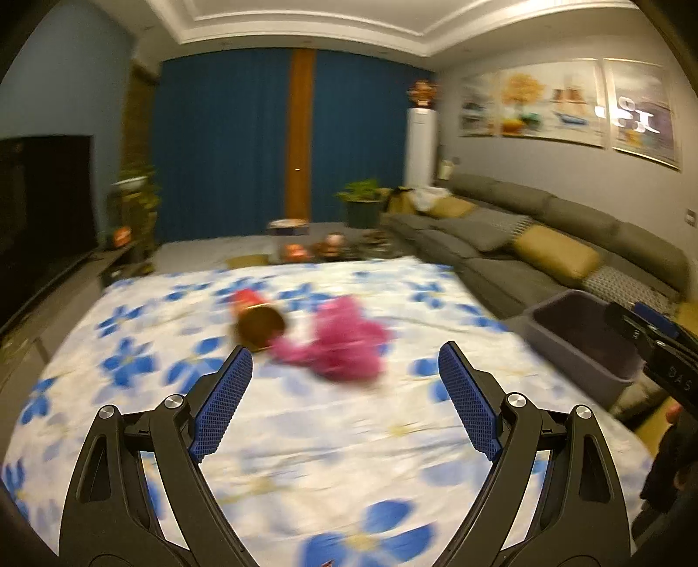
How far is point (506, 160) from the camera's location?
2.05 m

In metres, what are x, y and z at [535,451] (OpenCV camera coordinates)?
(0.050, 0.046, 0.045)

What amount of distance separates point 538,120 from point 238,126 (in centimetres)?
306.4

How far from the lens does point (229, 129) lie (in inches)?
97.26

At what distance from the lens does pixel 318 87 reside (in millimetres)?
2549

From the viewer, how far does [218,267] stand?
2105 millimetres

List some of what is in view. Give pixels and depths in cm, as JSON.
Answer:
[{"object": "pink crumpled bag", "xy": [349, 336], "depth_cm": 27.5}, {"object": "red cup", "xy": [258, 323], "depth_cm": 31.0}, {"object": "blue-flowered tablecloth", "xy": [332, 441], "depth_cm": 20.9}]

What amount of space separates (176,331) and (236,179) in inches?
112.51

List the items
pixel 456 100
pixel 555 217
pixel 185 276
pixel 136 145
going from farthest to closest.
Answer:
pixel 456 100
pixel 136 145
pixel 555 217
pixel 185 276

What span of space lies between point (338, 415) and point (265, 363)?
0.11 m

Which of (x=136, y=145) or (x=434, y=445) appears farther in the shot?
(x=136, y=145)

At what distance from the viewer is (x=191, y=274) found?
51.1cm

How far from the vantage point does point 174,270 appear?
6.580 feet

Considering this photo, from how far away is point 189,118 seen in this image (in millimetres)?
2252

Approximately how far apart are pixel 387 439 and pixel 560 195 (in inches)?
90.28

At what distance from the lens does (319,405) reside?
24.8 cm

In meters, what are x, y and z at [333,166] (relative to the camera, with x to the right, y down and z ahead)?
(-0.145, -1.329, 3.001)

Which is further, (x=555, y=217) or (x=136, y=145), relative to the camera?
(x=136, y=145)
